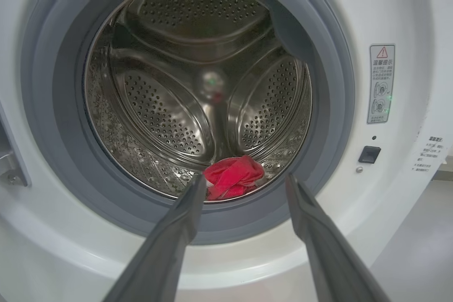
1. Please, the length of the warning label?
It's 8.1 centimetres long.
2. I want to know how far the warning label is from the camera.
Somewhere near 20.0 centimetres.
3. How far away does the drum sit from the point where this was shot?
50.7 centimetres, roughly.
